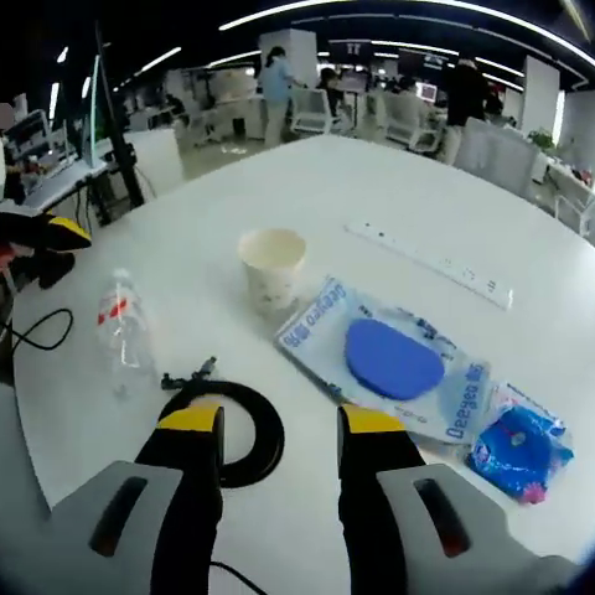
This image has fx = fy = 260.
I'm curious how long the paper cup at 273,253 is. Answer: approximately 0.087 m
